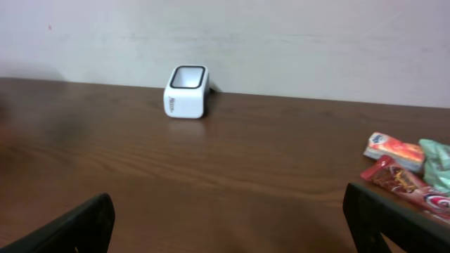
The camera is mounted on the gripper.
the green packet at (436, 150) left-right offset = Right 31.7 centimetres.
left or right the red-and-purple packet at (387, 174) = Right.
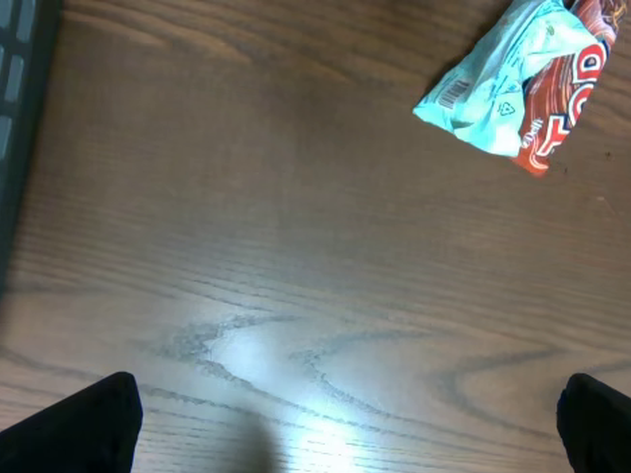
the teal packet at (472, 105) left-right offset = Right 8.3 centimetres.
